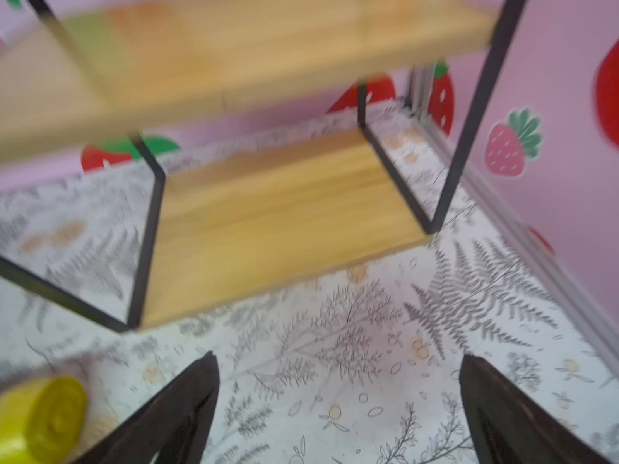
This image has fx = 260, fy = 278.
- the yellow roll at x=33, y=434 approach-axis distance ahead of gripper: 2.9 centimeters
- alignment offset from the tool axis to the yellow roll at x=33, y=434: 19.5 centimeters to the left, then 9.7 centimeters down
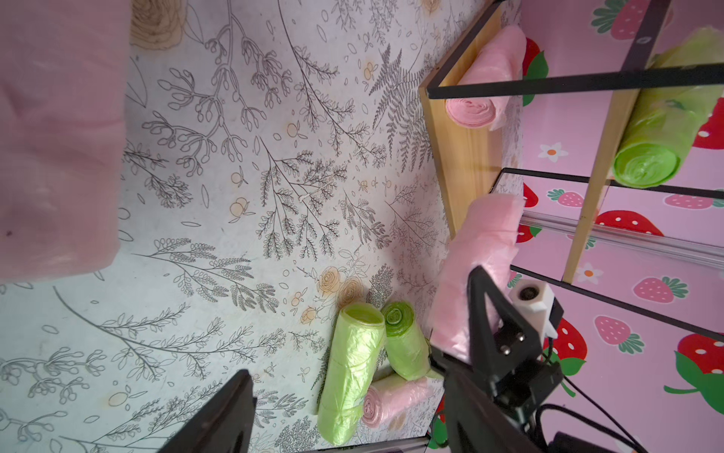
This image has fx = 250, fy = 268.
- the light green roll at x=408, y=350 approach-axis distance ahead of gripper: 17.1 centimeters
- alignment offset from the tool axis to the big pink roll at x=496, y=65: 16.0 centimeters to the right, then 11.9 centimeters up
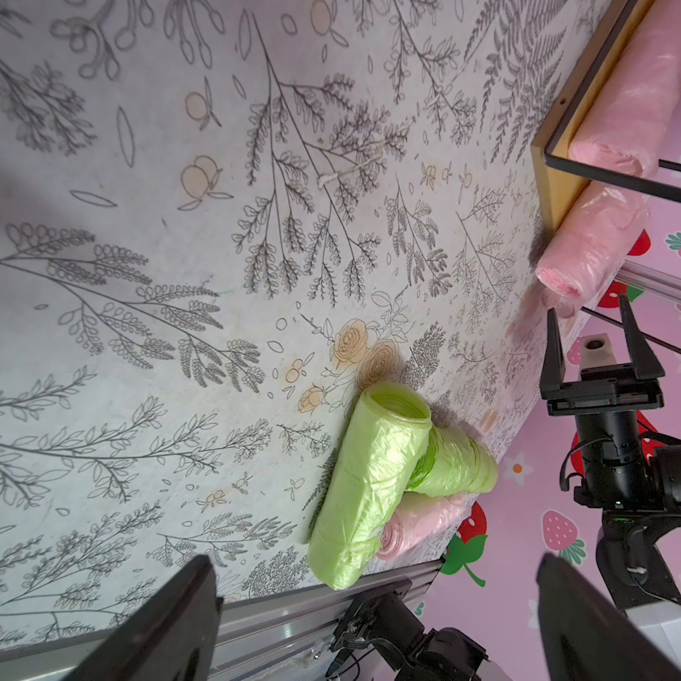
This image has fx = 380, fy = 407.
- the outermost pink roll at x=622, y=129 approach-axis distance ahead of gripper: 25.5 centimeters
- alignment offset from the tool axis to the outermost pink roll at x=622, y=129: 17.5 centimeters to the right, then 10.0 centimeters up
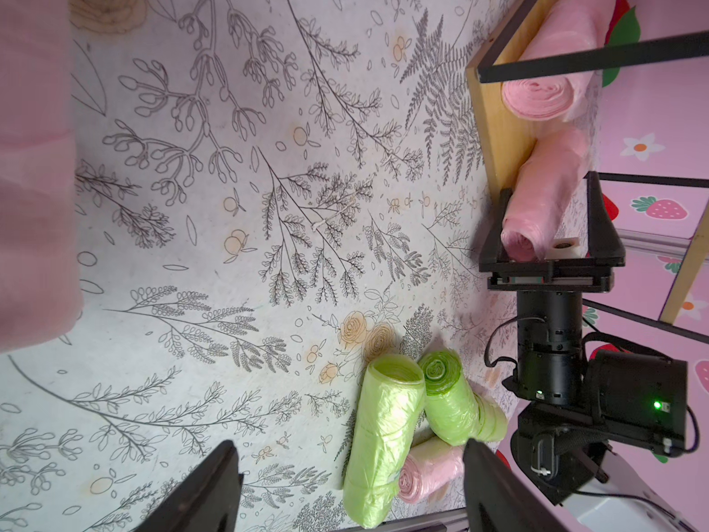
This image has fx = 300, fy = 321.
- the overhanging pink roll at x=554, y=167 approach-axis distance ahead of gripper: 25.1 centimeters
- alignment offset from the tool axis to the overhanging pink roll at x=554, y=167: 19.7 centimeters to the right, then 4.6 centimeters up
